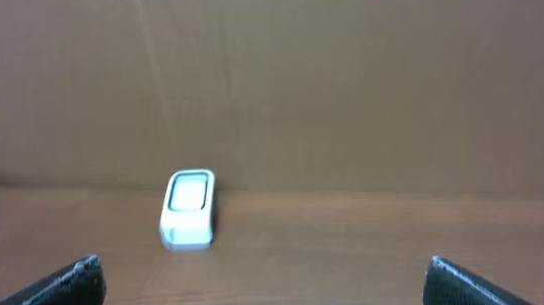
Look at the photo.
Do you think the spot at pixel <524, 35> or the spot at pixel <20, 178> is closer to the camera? The spot at pixel <524, 35>
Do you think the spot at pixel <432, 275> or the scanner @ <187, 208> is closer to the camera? The spot at pixel <432, 275>
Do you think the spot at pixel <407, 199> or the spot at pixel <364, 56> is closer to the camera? The spot at pixel <364, 56>
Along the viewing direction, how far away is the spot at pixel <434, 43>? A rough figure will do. Approximately 52cm
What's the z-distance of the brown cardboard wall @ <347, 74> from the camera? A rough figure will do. Approximately 57cm
